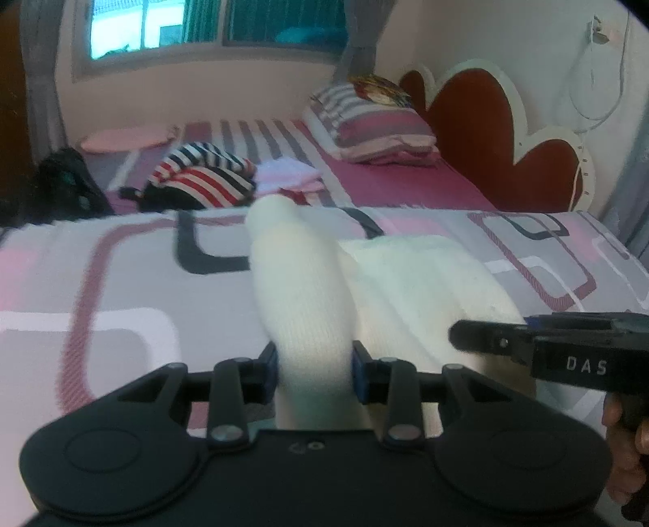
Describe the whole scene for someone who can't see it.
A black gripper reaches over a bed covered in a pale sheet with looping grey, pink and black lines, with a soft white knitted item between its jaws. Behind it is a second sleeping area with striped pink and grey bedding, cushions and some clothes, below a window. A hand is holding another black device at the right edge.
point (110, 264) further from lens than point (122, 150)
No.
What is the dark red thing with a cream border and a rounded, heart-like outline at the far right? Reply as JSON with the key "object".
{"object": "headboard"}
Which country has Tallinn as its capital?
Estonia
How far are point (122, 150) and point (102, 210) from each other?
77.1 cm.
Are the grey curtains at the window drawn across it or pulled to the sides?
The grey curtains are pulled to the sides of the window.
